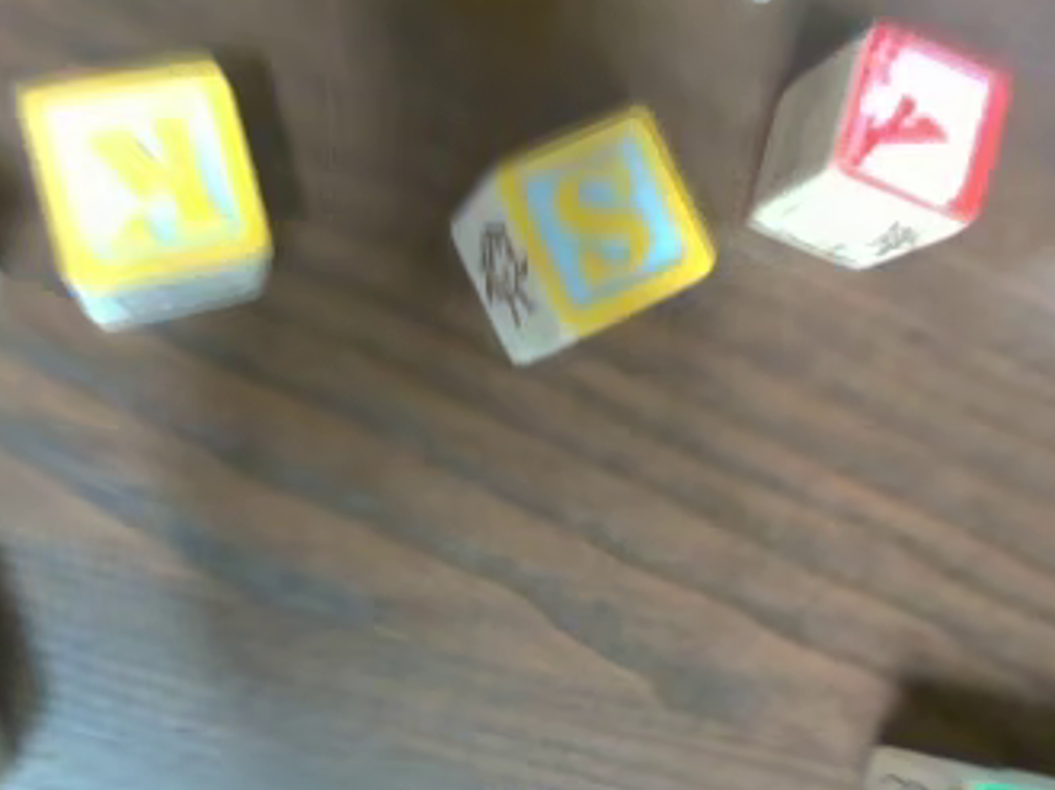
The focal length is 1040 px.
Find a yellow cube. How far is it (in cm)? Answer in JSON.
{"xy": [139, 142], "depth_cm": 15.3}
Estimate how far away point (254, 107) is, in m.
0.19
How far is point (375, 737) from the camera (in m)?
0.19
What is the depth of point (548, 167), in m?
0.17
